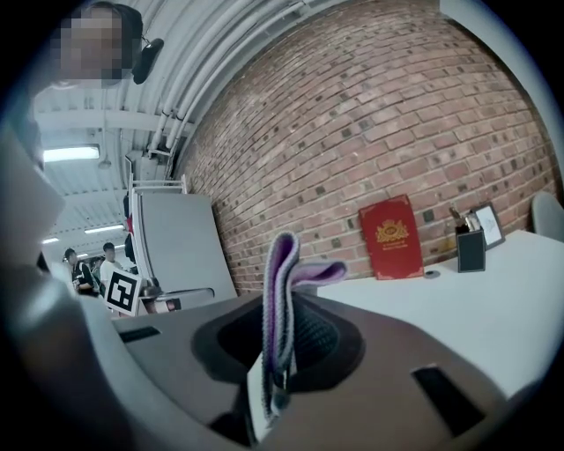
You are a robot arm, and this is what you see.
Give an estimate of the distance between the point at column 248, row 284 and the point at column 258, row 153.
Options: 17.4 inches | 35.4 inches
35.4 inches

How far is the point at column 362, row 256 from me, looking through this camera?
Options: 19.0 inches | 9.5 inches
19.0 inches

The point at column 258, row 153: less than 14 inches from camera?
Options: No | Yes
No

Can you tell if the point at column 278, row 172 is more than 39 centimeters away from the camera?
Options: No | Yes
Yes

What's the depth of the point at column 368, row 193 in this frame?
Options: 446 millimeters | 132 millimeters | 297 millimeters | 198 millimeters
446 millimeters

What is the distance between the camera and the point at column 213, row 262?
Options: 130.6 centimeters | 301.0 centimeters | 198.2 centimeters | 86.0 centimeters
86.0 centimeters

